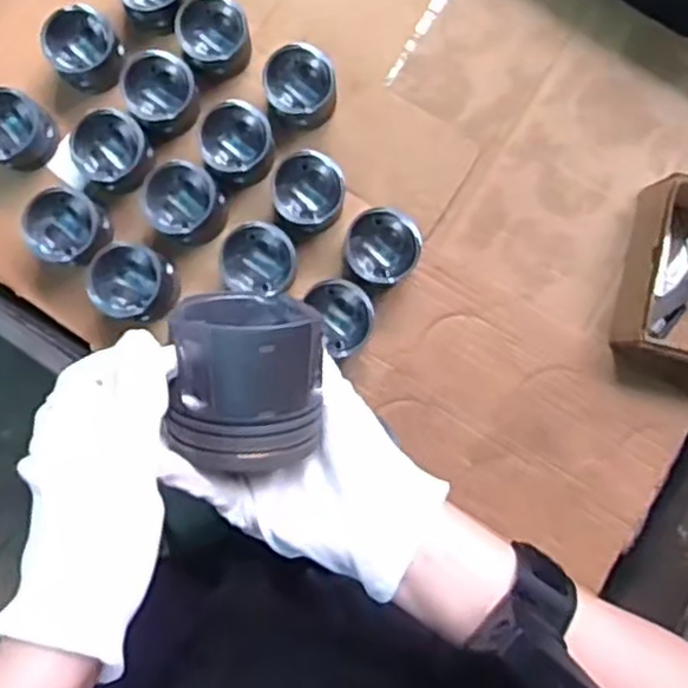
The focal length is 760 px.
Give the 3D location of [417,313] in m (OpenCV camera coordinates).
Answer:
(0.086, -0.046, 0.918)

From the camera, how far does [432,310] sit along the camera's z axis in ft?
3.005

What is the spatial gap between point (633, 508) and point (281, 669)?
0.566m

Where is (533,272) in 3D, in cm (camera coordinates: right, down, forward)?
(23.0, -9.6, 92.9)

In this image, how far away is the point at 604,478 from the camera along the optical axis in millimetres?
920

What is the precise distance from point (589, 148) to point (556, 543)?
46.6cm

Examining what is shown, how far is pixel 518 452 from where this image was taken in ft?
2.977

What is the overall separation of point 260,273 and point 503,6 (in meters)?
0.465

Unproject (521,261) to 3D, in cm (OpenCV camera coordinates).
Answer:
(21.5, -10.9, 93.0)

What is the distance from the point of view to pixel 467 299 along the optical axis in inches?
36.62

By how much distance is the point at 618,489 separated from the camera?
0.918 metres

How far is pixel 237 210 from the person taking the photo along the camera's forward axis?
88.8 centimetres

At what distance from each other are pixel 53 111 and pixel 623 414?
788mm

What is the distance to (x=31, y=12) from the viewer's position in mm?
914

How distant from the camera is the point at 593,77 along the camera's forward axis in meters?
0.922

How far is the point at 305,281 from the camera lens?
2.973ft

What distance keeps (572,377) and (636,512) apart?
0.163 metres
